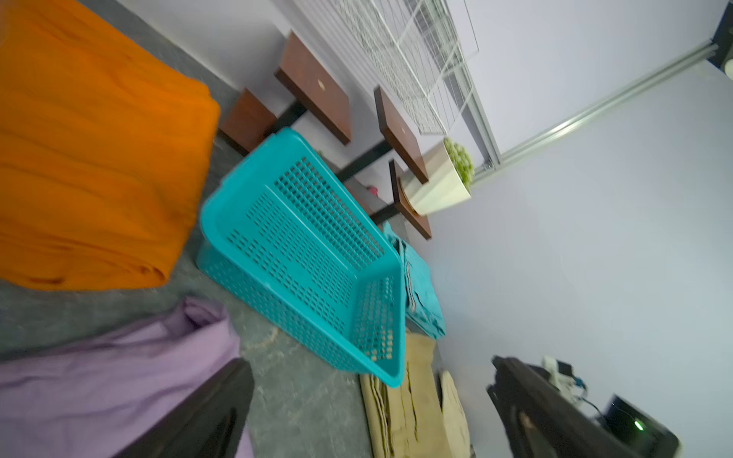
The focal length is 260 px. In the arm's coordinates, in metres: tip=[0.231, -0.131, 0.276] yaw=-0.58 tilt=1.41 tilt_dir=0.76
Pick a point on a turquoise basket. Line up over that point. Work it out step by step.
Turquoise basket: pixel (301, 254)
Going straight down, the gripper lands at: (108, 446)
Offset right in the image ≈ 0.143 m
Offset up in the image ≈ 0.286 m
Image right, in the arm's axes = (cos(yaw), sin(yaw)) = (cos(-0.58), sin(-0.58)) = (0.836, -0.548)
Image up, in the arm's axes = (-sin(yaw), cos(yaw)) = (0.548, 0.836)
Move = offset right × image right + offset up × image up = 0.143 × (0.836, -0.548) + 0.286 × (0.548, 0.836) = (0.276, 0.161) m
Target = tip + move = (0.231, -0.131) + (0.276, 0.161) = (0.507, 0.030) m
Distance to move = √(0.276² + 0.161²) = 0.320 m
Lined up before the move (within 0.02 m)? 0.320 ≥ 0.02, so no
